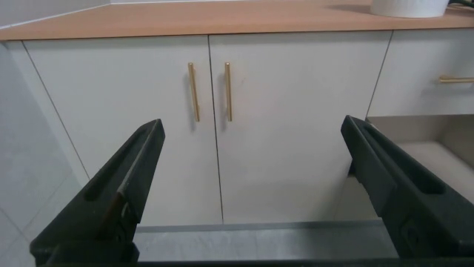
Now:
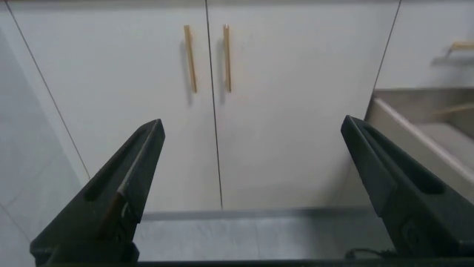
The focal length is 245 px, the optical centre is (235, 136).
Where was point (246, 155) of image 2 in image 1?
[245, 175]
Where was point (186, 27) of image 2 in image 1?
[190, 64]
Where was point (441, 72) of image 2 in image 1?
[429, 101]
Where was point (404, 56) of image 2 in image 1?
[394, 87]
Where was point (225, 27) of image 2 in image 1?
[226, 63]
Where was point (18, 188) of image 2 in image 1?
[33, 210]
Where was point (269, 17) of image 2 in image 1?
[268, 54]
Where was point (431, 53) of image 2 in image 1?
[420, 85]
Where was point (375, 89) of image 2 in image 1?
[367, 116]
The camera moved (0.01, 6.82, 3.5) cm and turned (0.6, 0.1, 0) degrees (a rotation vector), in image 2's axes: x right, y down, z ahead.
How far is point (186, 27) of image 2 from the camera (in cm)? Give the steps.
In image 1: (190, 64)
Lens distortion: small
Corrected for the turn = (190, 64) rotated by (-0.6, -0.1, 0) degrees = (190, 67)
Parallax in y = 67 − 27 = 40 px
Pixels from centre = 67 − 136 = -69 px
Depth = (focal length × move down − pixels from centre × move ahead) / parallax = (245 × 6.82 − (-69) × 3.5) / 40 = (1670.9 − (-241.5)) / 40 = 1912.4 / 40 = 47.8 cm
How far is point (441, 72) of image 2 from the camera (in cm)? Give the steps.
In image 1: (429, 101)
Lens distortion: small
Corrected for the turn = (429, 101) rotated by (-0.6, -0.1, 0) degrees = (428, 104)
Parallax in y = 104 − 72 = 32 px
Pixels from centre = 104 − 136 = -32 px
Depth = (focal length × move down − pixels from centre × move ahead) / parallax = (245 × 6.82 − (-32) × 3.5) / 32 = (1670.9 − (-112)) / 32 = 1782.9 / 32 = 55.7 cm
